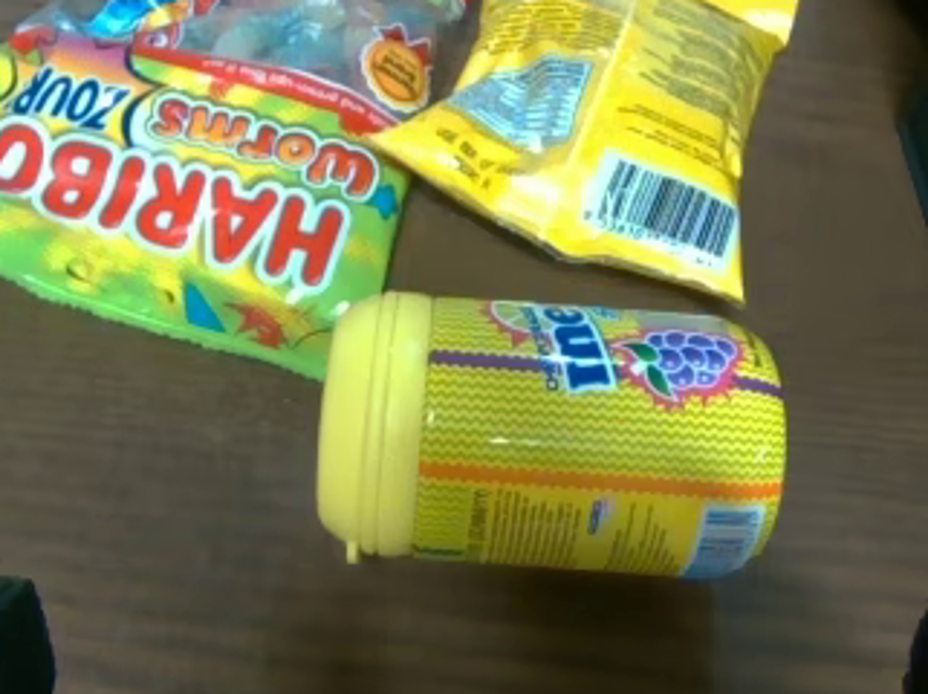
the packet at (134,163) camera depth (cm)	26.2
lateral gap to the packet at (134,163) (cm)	left 9.5
